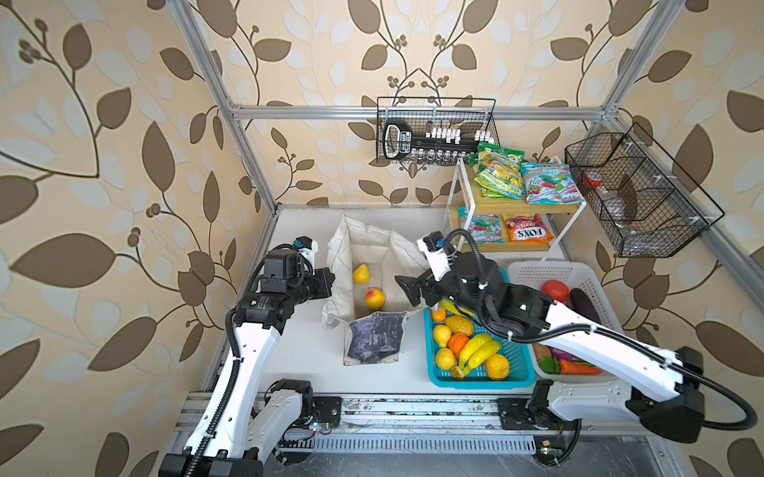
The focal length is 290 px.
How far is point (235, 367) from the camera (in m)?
0.435
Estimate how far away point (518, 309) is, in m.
0.476
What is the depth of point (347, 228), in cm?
82.4
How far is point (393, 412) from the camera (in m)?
0.766
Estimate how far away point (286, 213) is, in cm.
122.1
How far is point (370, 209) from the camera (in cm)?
122.3
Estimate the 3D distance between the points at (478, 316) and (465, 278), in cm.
7.1
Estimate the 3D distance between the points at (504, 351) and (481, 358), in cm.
11.2
